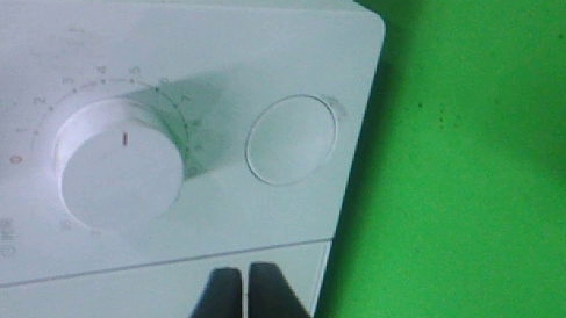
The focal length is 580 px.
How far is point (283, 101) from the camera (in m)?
0.185
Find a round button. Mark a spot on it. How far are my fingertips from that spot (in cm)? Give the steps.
Where the fingertips would meet: pixel (234, 307), depth ≈ 12.0 cm
Round button: pixel (291, 139), depth ≈ 19.3 cm
Ahead = object depth - fingertip depth = 19.3 - 12.0 = 7.3 cm
Right of the fingertips ≈ 1.9 cm
Down from the fingertips ≈ -3.7 cm
Total distance = sqrt(ahead^2 + right^2 + down^2) = sqrt(7.3^2 + 1.9^2 + (-3.7)^2) = 8.4 cm
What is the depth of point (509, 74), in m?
0.167
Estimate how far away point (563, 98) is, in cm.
15.2
